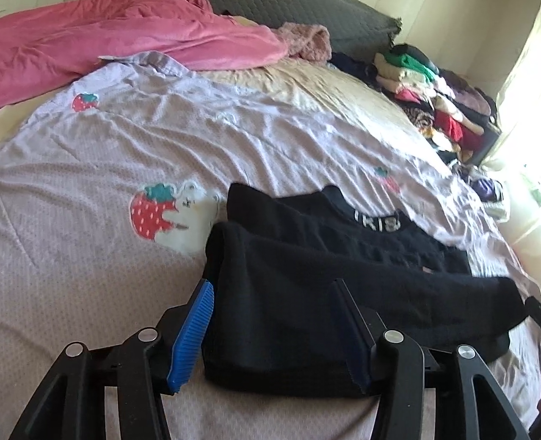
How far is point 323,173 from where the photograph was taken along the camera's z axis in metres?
0.383

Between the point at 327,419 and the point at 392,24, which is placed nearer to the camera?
the point at 327,419

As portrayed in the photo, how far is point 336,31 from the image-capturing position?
1493mm

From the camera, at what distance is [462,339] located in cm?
19.8

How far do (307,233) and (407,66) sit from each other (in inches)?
68.90

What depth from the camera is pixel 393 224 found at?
0.339 m

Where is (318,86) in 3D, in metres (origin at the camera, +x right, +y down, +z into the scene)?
(0.185, -0.515, 0.900)

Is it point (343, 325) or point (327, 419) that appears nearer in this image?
point (343, 325)

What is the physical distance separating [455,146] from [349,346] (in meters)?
1.968

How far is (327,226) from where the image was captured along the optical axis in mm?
273

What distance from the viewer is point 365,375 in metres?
0.061

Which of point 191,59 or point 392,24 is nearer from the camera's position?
point 191,59

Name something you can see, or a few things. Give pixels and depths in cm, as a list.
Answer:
- pink blanket (79, 45): 38.6 cm
- lilac strawberry-print bedcover (79, 228): 19.2 cm

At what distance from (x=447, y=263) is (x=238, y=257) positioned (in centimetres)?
32.3

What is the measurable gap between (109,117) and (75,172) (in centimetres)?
14.1

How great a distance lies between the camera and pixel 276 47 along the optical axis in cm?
88.3

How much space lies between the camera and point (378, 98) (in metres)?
1.227

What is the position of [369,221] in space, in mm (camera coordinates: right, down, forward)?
(131, 1, 330)
